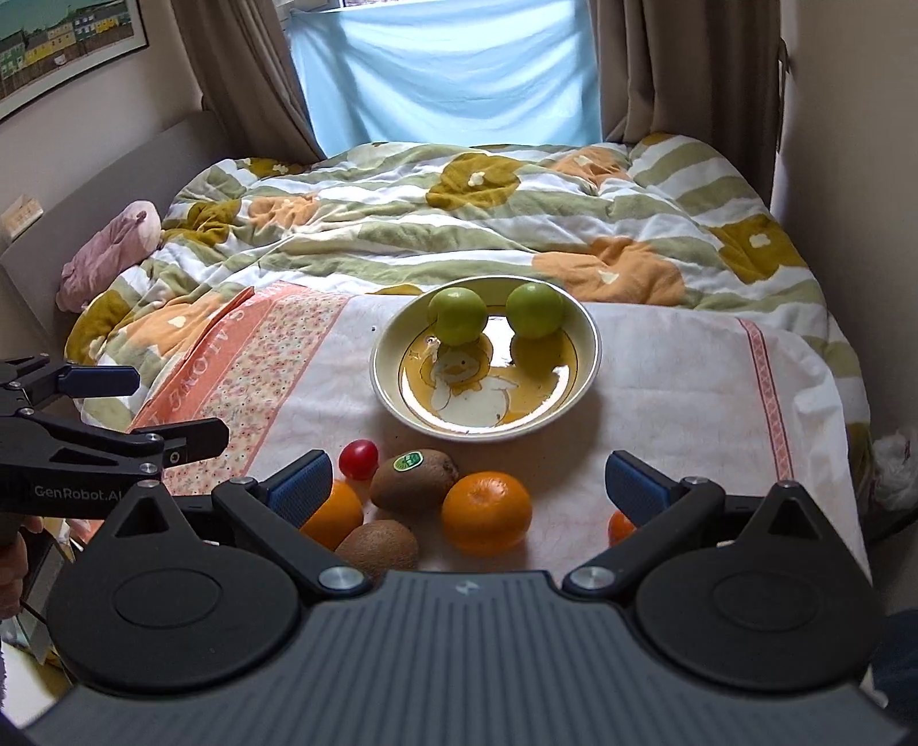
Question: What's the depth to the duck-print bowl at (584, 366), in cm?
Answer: That's 35.2 centimeters.

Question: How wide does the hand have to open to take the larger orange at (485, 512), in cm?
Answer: Roughly 5.9 centimeters.

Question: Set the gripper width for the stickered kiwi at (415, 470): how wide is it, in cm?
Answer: Around 4.5 centimeters, I'd say.

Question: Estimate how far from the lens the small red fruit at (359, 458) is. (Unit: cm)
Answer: 31.8 centimeters or so.

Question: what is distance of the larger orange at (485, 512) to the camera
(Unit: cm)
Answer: Depth: 25.1 centimeters.

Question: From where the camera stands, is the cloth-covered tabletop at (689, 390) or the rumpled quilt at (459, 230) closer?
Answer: the cloth-covered tabletop

